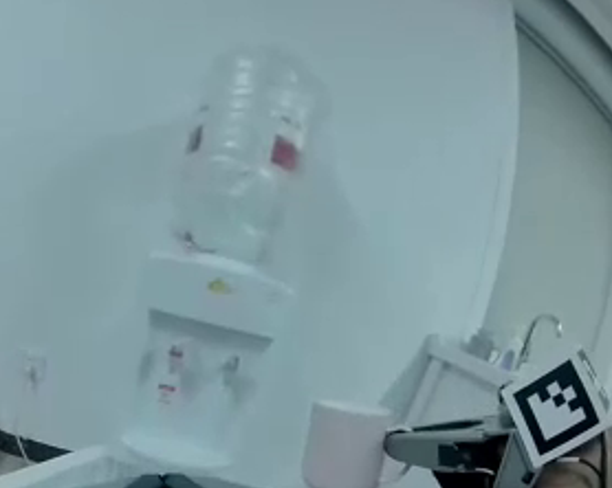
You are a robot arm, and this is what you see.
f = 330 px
### Along the viewing direction, how far away is the cup at pixel (346,447)? (Unit: mm)
approximately 302 mm

### Please report the distance between the lens and the point at (80,234). (Unit: mm)
approximately 792 mm

### closer to camera: the point at (166,271) or the point at (346,111)?
the point at (166,271)

### Compute the depth of the point at (274,146) in camera coordinates. (Unit: mm)
approximately 681 mm

### Is the point at (122,300) less than 400 mm out from the lens? Answer yes or no.
no

### What distance is the point at (84,93) from the camera at? (Unit: mm)
approximately 805 mm

